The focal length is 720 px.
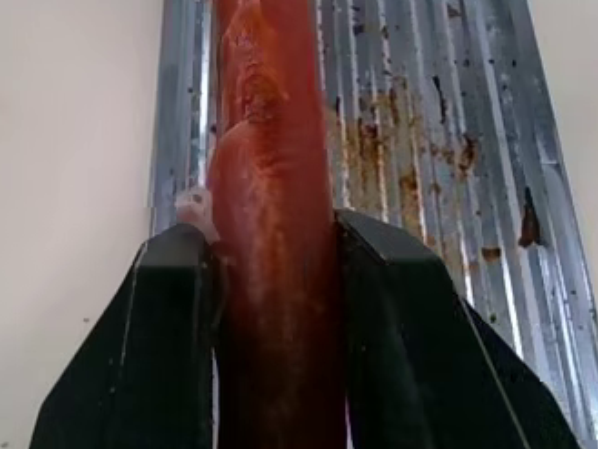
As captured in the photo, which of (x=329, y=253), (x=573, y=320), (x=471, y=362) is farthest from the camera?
(x=573, y=320)

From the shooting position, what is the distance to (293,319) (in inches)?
3.41

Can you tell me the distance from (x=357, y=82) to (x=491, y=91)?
0.049 meters

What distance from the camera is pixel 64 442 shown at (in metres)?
0.061

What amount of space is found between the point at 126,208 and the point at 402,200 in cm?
9.5

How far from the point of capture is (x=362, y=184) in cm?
25.1

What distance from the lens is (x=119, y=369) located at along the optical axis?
0.065 metres

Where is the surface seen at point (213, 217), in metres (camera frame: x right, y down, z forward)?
(-0.011, -0.001, 0.091)

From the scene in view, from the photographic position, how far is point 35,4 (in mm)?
281

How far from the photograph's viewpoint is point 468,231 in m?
0.248

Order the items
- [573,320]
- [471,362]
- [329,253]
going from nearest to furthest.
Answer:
[471,362] → [329,253] → [573,320]

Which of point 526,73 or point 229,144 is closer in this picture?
point 229,144

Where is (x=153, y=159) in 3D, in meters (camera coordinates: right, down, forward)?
(-0.049, -0.022, 0.240)

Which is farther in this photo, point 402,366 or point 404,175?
point 404,175

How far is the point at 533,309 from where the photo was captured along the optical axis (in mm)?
238

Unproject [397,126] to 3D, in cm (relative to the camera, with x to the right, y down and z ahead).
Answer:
(3.5, -3.5, 26.0)

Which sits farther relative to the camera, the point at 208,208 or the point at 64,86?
the point at 64,86

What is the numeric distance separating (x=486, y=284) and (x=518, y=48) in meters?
0.093

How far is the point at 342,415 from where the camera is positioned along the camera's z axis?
87mm

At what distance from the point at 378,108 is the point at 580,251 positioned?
0.083 m

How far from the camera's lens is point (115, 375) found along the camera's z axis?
6.5cm

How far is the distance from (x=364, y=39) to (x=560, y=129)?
0.080m
